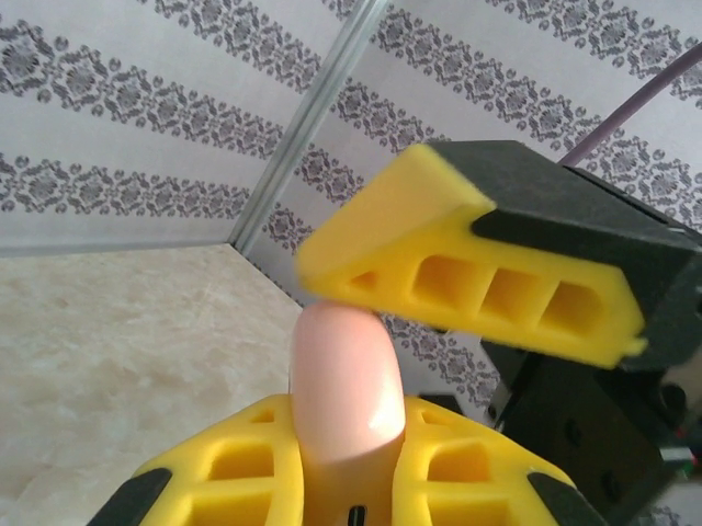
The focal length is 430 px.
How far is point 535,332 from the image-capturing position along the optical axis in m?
0.08

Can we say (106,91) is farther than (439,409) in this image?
Yes

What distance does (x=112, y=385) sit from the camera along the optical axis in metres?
0.41

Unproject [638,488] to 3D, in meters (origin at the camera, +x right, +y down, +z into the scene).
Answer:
(0.066, 0.050, 0.096)

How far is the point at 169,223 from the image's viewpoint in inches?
27.63

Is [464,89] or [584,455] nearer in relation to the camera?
[584,455]

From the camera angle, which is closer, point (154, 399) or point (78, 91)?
point (154, 399)

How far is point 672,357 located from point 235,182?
2.485ft

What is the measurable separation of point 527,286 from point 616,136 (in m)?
0.66

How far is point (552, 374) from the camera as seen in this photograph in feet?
0.42

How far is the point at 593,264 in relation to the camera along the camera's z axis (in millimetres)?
69

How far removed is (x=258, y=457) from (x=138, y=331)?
471 millimetres

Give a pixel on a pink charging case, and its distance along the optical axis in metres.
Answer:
[342,384], 0.073 metres

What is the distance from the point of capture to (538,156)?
0.10 metres

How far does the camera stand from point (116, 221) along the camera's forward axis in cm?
61.4

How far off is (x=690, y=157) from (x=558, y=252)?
67.6 centimetres

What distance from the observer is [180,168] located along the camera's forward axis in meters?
0.65

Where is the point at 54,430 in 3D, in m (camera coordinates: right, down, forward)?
(-0.231, 0.131, 0.340)
